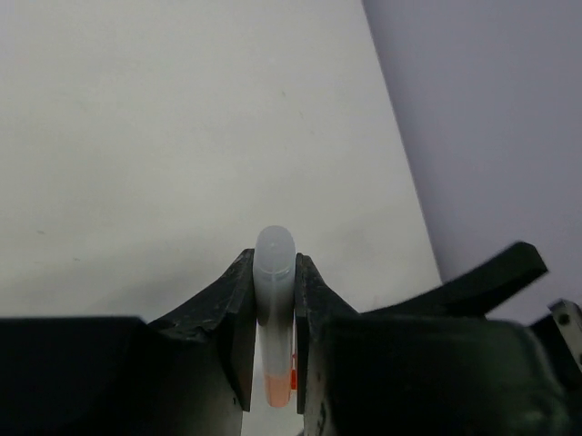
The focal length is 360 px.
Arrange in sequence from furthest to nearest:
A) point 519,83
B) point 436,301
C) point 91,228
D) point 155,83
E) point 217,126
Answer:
point 519,83
point 217,126
point 155,83
point 91,228
point 436,301

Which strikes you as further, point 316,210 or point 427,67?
point 427,67

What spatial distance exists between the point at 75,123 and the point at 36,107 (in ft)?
0.093

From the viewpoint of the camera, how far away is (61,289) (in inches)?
10.58

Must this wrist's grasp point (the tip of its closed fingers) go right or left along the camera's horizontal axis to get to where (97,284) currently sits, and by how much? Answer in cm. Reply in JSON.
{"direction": "left", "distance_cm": 15.0}

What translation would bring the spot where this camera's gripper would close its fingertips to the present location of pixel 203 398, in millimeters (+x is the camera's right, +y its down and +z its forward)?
(-5, 5, -106)

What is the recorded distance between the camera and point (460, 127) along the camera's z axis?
648 millimetres

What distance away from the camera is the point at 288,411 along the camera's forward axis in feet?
0.231

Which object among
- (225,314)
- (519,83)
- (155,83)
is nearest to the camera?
(225,314)

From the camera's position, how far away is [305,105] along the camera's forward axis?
50.7 centimetres

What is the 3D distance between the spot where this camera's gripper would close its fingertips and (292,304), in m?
0.060

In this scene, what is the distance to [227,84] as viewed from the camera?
41.7 cm

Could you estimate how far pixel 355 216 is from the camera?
0.539 m

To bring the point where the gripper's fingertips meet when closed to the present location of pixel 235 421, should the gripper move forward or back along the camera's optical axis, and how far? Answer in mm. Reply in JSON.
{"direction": "back", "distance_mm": 84}

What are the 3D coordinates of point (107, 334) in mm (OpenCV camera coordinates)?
(-17, 11, 33)

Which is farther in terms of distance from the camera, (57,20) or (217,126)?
(217,126)

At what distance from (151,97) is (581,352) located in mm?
377

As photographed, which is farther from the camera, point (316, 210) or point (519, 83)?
point (519, 83)

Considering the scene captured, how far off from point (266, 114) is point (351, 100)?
0.203m

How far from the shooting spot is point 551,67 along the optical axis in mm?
541

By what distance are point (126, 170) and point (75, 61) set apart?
0.333 feet

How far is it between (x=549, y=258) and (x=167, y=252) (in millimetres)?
618

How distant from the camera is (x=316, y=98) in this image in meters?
0.528

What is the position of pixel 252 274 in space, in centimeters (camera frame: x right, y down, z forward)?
(-1.2, 1.7, 11.5)

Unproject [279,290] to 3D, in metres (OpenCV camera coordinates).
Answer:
(-0.004, 0.022, 0.115)

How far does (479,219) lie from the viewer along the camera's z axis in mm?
664

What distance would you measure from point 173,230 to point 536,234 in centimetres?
59.7
